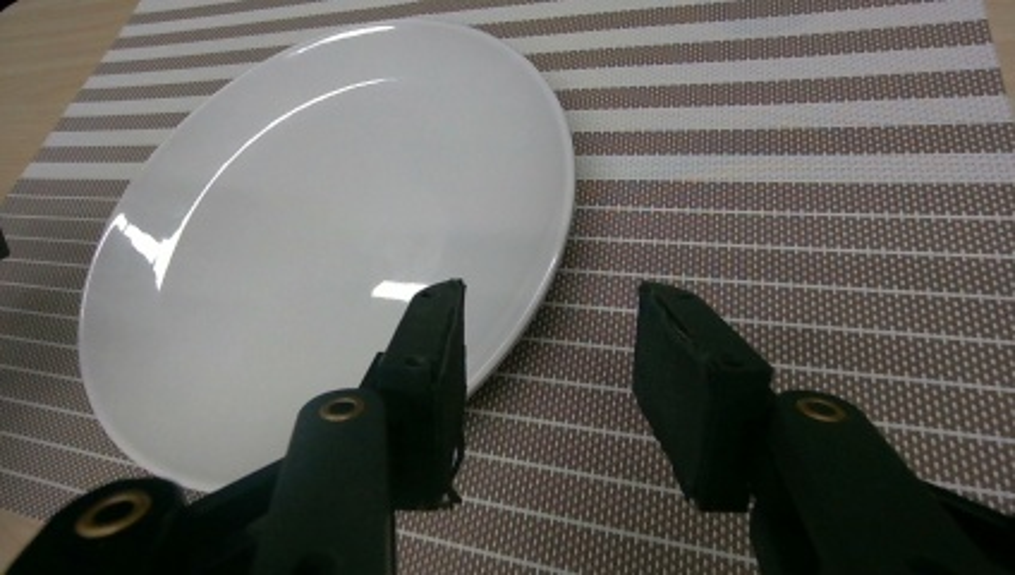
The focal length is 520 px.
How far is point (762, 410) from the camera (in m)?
0.069
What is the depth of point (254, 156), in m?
0.241
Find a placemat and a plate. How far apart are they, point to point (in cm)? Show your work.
Placemat: at (793, 135), depth ~ 17.6 cm
Plate: at (360, 178), depth ~ 21.7 cm
Difference in the image plane ~ 15.8 cm
Depth difference = 21.7 - 17.6 = 4.1 cm
Distance = sqrt(difference in the image plane**2 + depth difference**2) = sqrt(15.8**2 + 4.1**2) = 16.3 cm
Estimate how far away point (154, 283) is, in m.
0.216
